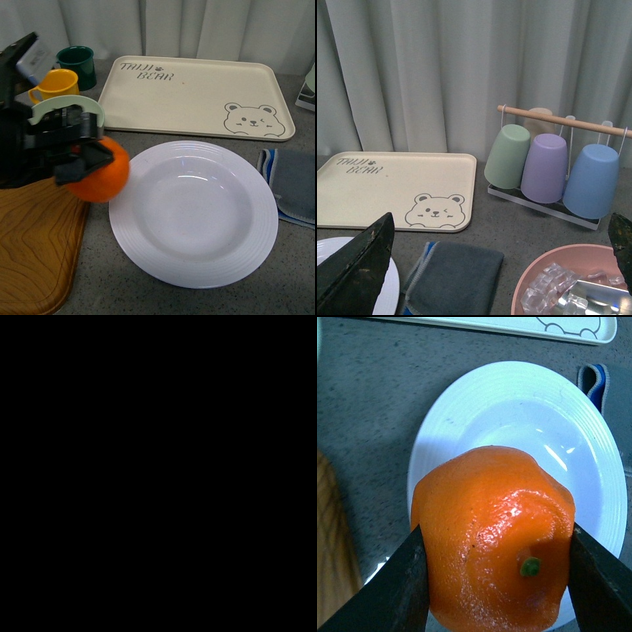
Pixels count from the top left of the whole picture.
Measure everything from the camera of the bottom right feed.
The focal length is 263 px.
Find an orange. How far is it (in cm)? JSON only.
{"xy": [494, 538], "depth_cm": 7.9}
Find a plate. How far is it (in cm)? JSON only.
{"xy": [525, 422], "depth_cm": 23.8}
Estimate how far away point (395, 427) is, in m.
0.204
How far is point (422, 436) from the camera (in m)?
0.175
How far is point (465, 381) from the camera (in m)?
0.195
